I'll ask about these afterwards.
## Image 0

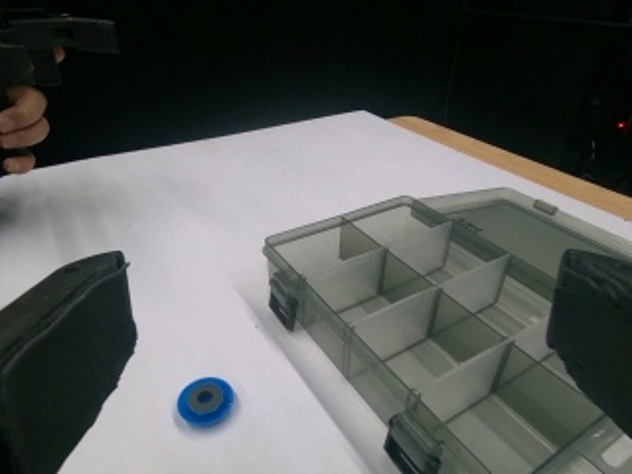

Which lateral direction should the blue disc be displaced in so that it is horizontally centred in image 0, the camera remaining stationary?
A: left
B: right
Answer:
B: right
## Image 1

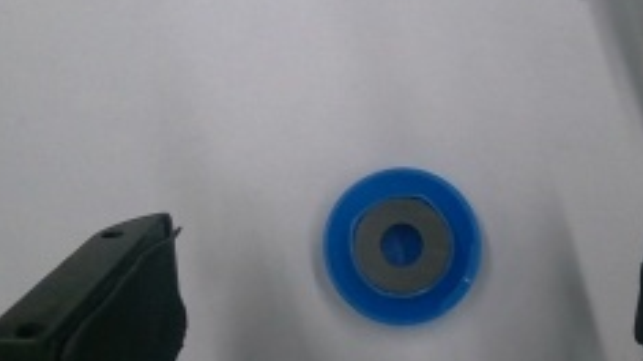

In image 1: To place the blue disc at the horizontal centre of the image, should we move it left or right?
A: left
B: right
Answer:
A: left
